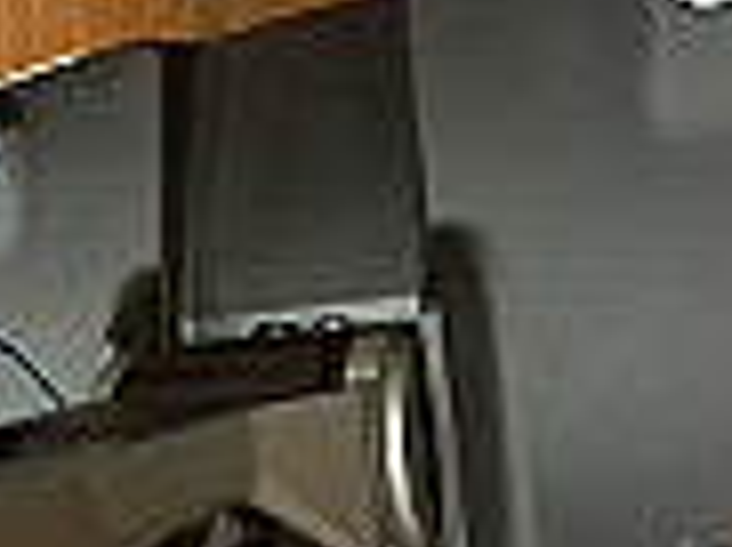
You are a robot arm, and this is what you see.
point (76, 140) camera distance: 21.1 in.
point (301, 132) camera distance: 20.0 in.
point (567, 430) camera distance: 14.9 in.
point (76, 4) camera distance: 34.7 in.
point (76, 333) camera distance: 19.9 in.
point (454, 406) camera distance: 14.5 in.
